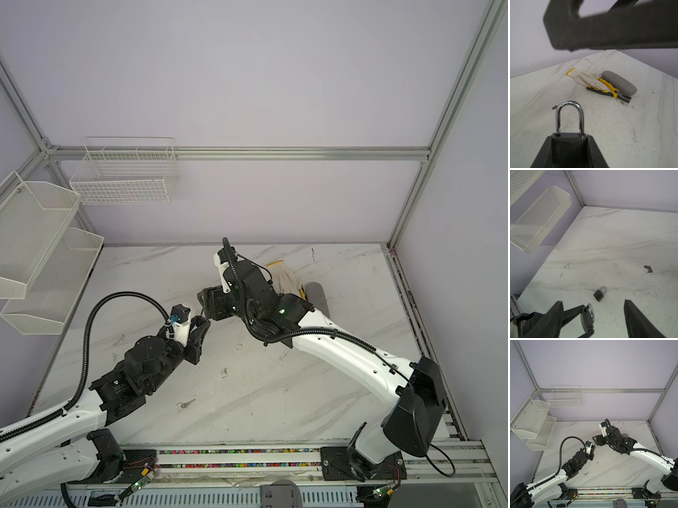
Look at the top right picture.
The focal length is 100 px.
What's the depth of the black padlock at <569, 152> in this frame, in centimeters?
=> 8.2 centimeters.
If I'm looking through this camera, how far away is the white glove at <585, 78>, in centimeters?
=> Somewhere near 48.1 centimeters.
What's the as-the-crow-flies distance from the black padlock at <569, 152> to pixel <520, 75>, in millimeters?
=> approx 555 millimeters
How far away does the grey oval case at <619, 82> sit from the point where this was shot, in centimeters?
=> Depth: 45.7 centimeters.
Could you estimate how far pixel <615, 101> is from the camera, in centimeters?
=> Its depth is about 42.5 centimeters.
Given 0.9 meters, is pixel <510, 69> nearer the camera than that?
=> Yes
